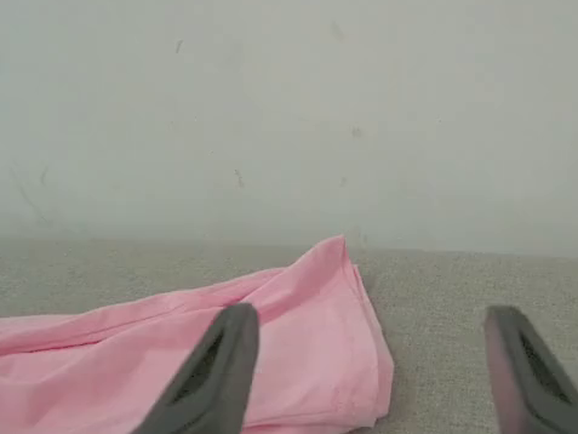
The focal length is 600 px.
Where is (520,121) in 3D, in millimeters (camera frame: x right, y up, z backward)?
(191, 79, -479)

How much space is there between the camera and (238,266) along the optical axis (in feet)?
1.461

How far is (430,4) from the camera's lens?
45.6cm

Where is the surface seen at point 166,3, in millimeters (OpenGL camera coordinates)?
(-101, 179, -531)

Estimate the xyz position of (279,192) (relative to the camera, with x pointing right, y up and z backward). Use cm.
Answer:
(-0.8, 2.3, -59.4)

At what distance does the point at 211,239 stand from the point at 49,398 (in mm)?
375

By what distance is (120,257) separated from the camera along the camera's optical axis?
48.2 centimetres

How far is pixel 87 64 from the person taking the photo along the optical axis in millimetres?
592

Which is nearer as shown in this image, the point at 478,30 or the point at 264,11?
the point at 478,30

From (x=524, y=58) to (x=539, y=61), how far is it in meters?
0.012

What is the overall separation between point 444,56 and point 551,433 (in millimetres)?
437

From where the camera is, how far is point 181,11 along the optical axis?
0.531 meters

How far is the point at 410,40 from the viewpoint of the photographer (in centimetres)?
47.7

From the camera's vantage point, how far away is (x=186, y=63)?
0.557 meters

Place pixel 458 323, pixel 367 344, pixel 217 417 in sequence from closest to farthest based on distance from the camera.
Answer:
pixel 217 417
pixel 367 344
pixel 458 323

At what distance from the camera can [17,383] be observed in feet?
0.943

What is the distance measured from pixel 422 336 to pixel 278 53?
29.3 cm

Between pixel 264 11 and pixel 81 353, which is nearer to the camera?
pixel 81 353

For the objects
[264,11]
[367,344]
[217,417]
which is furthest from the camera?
[264,11]

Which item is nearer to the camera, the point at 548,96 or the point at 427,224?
the point at 548,96

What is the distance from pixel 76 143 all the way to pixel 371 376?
0.475 metres

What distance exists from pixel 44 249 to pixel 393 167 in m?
0.300

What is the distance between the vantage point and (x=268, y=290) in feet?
1.172
